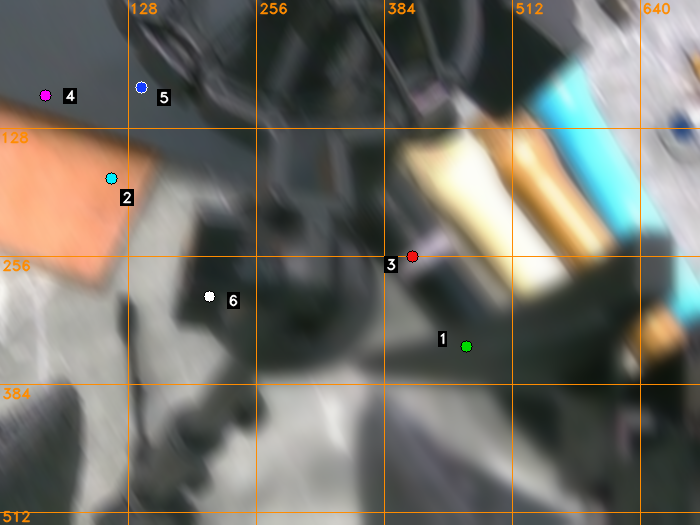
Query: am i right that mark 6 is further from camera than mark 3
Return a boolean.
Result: false
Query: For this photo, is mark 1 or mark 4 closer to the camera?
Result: mark 1
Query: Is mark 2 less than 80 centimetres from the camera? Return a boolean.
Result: true
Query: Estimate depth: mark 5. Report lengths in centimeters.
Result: 42.3 centimetres
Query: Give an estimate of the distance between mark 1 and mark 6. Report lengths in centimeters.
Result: 13.4 centimetres
